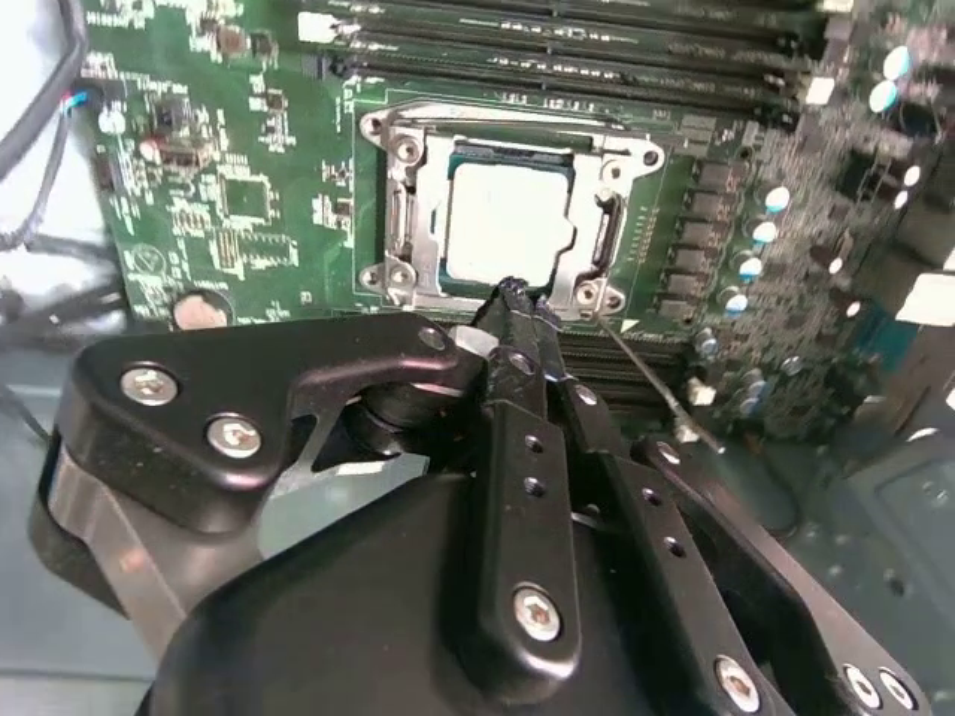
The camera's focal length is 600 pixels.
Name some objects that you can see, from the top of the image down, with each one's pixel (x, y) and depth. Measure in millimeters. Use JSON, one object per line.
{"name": "black cable", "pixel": [45, 105], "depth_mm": 164}
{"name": "black RAM slot", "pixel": [769, 114], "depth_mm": 185}
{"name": "green motherboard", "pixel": [709, 181], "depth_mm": 199}
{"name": "black cable", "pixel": [84, 251], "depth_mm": 237}
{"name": "black cable", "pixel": [88, 305], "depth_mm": 244}
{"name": "black cable", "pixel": [754, 445], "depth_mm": 262}

